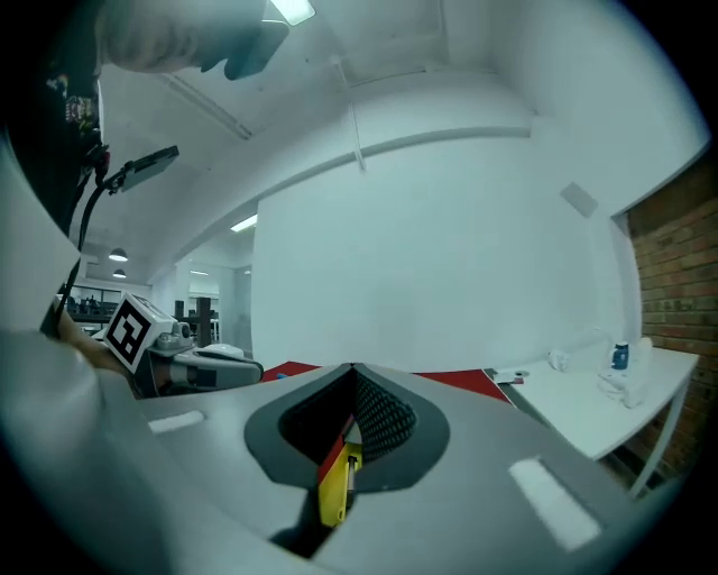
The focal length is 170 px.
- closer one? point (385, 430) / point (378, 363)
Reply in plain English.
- Out of point (385, 430) and point (378, 363), closest to the camera is point (385, 430).
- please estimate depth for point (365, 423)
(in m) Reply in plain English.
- Looking through the camera, point (365, 423) is about 0.086 meters away.
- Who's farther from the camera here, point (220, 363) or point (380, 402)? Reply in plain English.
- Between point (220, 363) and point (380, 402), the one lying at greater depth is point (220, 363).
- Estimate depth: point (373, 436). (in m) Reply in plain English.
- From where the picture was taken, point (373, 436) is about 0.078 meters away.
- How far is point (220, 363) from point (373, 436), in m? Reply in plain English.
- The real-world distance between point (220, 363) and point (373, 436) is approximately 0.184 meters.
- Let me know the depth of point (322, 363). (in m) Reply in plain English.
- The distance between the camera and point (322, 363) comes out to 1.088 meters.
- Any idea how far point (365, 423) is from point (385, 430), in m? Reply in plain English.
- The estimated distance from point (385, 430) to point (365, 423) is 0.021 meters.
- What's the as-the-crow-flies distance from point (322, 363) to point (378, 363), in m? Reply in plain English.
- The 3D distance between point (322, 363) and point (378, 363) comes to 0.400 meters.
